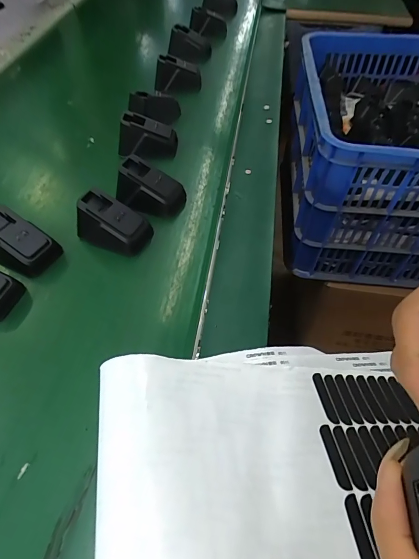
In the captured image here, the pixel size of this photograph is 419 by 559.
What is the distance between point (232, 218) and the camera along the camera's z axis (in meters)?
0.354

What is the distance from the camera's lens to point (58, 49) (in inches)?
34.73

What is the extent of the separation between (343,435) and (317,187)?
0.424 m

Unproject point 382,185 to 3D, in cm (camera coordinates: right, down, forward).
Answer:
(26.1, -14.2, 52.9)

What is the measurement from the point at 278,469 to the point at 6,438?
181mm

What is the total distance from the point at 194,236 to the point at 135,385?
0.169 m

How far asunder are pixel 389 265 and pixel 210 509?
2.016 ft

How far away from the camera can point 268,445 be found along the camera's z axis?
8.24 inches

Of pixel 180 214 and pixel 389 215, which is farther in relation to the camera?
pixel 389 215

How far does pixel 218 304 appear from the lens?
11.74 inches

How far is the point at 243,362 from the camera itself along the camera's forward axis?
0.832 ft

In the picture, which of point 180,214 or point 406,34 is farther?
point 406,34

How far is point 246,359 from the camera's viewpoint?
257 mm

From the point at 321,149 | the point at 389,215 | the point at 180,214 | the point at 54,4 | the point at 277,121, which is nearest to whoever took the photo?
the point at 180,214

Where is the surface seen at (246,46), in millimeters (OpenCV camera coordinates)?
(69, -426, 643)

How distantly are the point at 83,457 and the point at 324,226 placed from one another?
514 millimetres

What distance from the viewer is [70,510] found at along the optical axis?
21.1 cm

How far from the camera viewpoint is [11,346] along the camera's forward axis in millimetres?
281

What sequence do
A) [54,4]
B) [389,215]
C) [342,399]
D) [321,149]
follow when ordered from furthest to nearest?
[54,4] → [389,215] → [321,149] → [342,399]

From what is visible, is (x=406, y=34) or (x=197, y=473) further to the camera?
(x=406, y=34)

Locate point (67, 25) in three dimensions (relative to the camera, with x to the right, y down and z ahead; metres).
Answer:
(-0.336, -0.598, 0.827)

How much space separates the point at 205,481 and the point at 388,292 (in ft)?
2.024

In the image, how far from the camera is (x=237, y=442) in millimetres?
205
